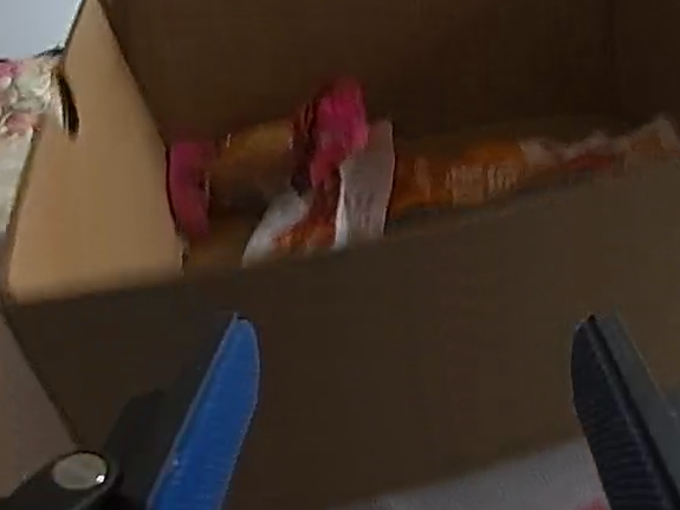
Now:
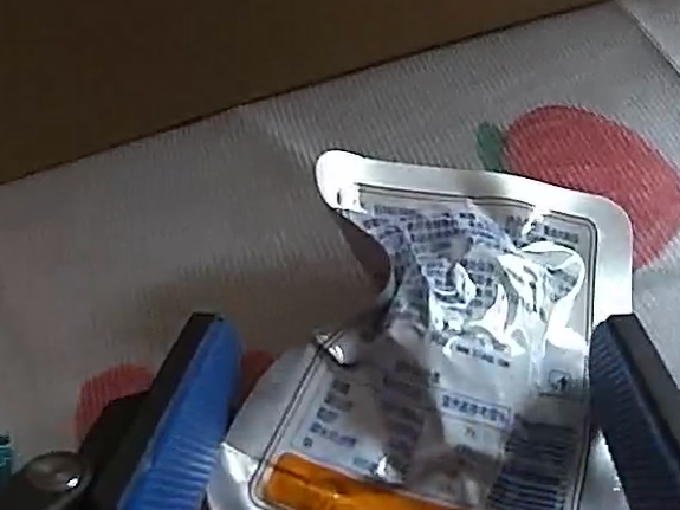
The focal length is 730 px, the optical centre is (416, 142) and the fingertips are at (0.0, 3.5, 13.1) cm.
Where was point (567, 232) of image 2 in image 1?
out of view
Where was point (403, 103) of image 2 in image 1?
[500, 500]
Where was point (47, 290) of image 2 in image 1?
out of view
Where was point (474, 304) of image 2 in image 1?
out of view
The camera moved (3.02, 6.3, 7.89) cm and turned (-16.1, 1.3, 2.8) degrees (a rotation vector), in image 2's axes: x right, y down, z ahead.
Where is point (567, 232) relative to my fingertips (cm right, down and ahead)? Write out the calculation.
Match in image 1: out of view, so can't triangulate
Estimated depth ≈ 13.7 cm
Right of the camera = (x - centre x) · depth / focal length = (567 - 416) · 13.7 / 730 = 2.8 cm
Down from the camera = (y - centre y) · depth / focal length = (232 - 142) · 13.7 / 730 = 1.7 cm
From the fingertips = (right, down, depth) - fingertips = (2.8, 1.7, 13.7) - (0.0, 3.5, 13.1) = (2.8, -1.8, 0.6) cm
Between the fingers? maybe
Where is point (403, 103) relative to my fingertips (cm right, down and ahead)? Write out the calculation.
Match in image 1: (500, 500)
Lens distortion: too large to triangulate
Estimated depth ≈ 17.6 cm
Right of the camera = (x - centre x) · depth / focal length = (403 - 416) · 17.6 / 730 = -0.3 cm
Down from the camera = (y - centre y) · depth / focal length = (103 - 142) · 17.6 / 730 = -0.9 cm
From the fingertips = (right, down, depth) - fingertips = (-0.3, -0.9, 17.6) - (0.0, 3.5, 13.1) = (-0.3, -4.4, 4.5) cm
Between the fingers? no
